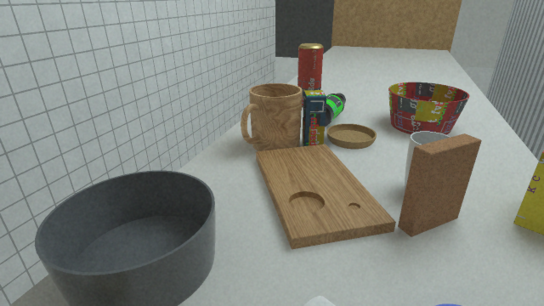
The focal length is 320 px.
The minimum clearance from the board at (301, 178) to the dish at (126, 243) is 7.4 cm.
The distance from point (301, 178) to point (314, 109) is 12.9 cm.
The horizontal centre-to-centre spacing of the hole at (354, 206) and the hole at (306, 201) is 5.5 cm.
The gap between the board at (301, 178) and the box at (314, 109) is 0.7 cm.
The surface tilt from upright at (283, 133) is 1°.
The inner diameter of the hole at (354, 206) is 1.3 cm.
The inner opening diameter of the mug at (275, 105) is 7.8 cm.
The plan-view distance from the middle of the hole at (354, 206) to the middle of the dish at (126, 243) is 22.8 cm.
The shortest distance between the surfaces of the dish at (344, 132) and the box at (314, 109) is 1.2 cm.
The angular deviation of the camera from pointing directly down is 64°.
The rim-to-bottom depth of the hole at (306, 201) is 0.8 cm.
